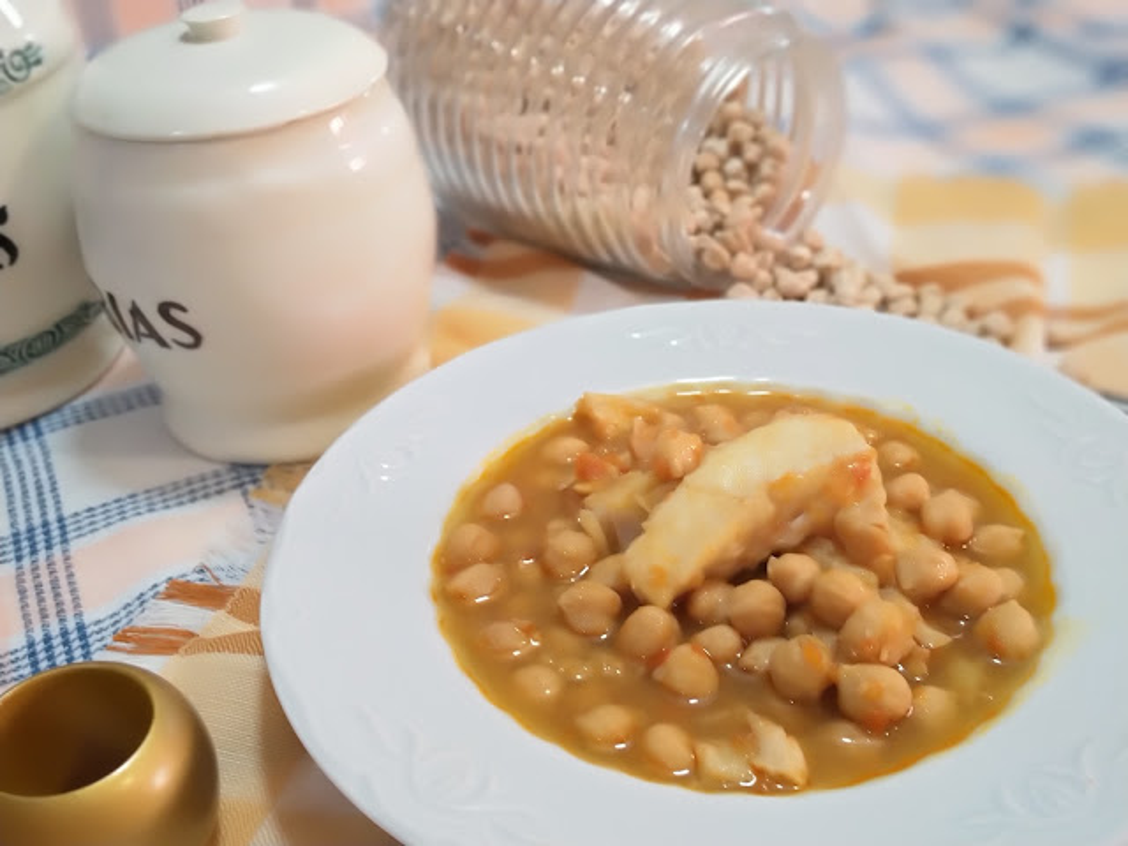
[INFO] the spot at pixel (779, 330) ↔ the white fish fillet piece at (753, 503) distance: 10.0 centimetres.
[INFO] larger camera distance the spot at pixel (32, 607) or the spot at pixel (675, 711): The spot at pixel (32, 607).
[INFO] camera depth of the white fish fillet piece at (753, 503): 43.6 centimetres.
[INFO] viewer distance to the spot at pixel (182, 608): 48.7 centimetres.
[INFO] the spot at pixel (675, 711) to the spot at pixel (182, 608) straight line: 14.0 centimetres.
[INFO] distance from camera to the spot at pixel (779, 330): 52.5 centimetres.
